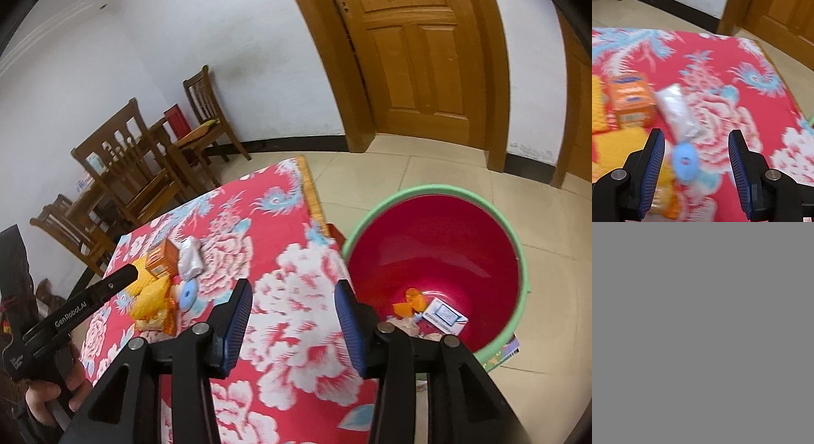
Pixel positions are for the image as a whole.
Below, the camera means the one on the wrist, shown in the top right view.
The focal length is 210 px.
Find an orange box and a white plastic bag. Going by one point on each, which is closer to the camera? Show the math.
Orange box: pixel (632, 99), depth ~ 20.3 cm
White plastic bag: pixel (678, 111), depth ~ 22.8 cm
Compare the depths: 20.3 < 22.8
Closer: orange box
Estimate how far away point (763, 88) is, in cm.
32.9
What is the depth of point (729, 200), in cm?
18.9
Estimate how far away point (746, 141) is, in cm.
24.9
